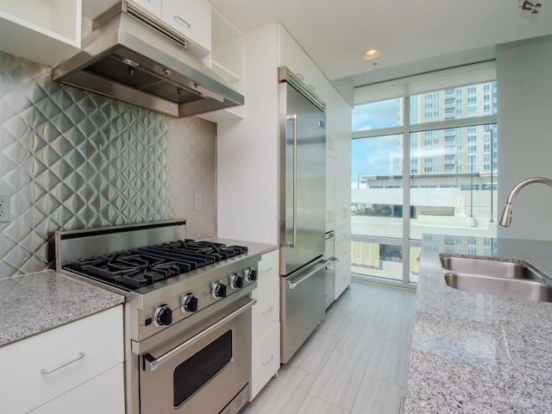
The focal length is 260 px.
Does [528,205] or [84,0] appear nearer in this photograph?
[84,0]

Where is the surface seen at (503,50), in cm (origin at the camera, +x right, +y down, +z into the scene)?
(239, -165, 276)

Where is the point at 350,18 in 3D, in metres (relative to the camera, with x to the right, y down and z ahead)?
(0.49, -1.25, 1.73)

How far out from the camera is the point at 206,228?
2.06 meters

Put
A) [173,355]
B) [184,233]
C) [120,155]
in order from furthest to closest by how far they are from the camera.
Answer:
[184,233] > [120,155] > [173,355]

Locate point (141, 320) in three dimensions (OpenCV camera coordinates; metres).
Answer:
(-0.46, 0.39, 0.90)

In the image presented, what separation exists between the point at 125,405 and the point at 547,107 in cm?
400

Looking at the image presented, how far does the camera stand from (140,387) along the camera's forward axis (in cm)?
94

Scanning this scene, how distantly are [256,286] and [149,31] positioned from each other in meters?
1.37

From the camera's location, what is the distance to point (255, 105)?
1.89 metres

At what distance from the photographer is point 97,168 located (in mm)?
1396

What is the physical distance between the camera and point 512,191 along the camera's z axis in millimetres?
1243

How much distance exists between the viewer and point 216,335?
49.9 inches

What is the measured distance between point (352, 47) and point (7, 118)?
219cm

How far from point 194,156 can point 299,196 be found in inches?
33.2

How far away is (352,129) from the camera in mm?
3928

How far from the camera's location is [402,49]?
213 centimetres

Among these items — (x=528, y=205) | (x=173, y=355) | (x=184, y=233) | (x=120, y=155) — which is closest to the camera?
(x=173, y=355)

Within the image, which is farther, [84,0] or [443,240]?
[443,240]

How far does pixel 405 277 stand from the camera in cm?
364

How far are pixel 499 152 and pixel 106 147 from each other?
11.9 ft

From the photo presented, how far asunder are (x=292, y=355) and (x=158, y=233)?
1.38 meters

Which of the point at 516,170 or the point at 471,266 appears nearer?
the point at 471,266
